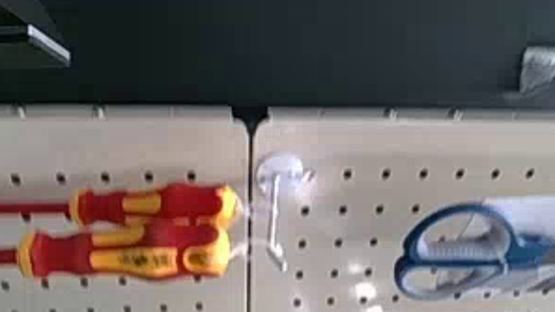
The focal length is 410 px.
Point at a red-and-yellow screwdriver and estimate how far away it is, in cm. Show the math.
Location: (184, 204)
Opposite edges: (83, 225), (84, 191)
Span in pixels = √((84 − 83)² + (225 − 191)²) = 34 px
Real span ≈ 2.1 cm
Depth = focal length × real span ÷ span in pixels = 410 × 2.1 ÷ 34 = 25.3 cm
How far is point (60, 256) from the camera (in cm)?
19.2
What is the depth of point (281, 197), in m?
0.293
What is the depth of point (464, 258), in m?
0.230
